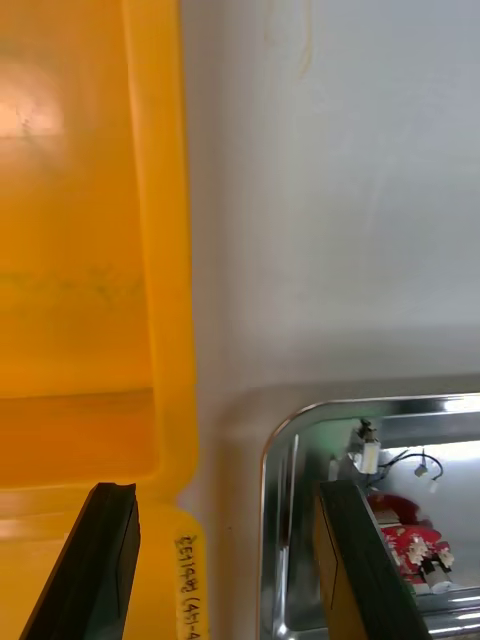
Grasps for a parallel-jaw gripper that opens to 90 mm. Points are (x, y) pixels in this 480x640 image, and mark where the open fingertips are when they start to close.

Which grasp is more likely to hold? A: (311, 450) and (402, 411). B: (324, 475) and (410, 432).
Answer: B

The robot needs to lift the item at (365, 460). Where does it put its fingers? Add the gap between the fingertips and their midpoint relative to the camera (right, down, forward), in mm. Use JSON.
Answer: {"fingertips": [[340, 450], [388, 449]], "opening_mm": 33, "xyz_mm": [87, 90, 253]}

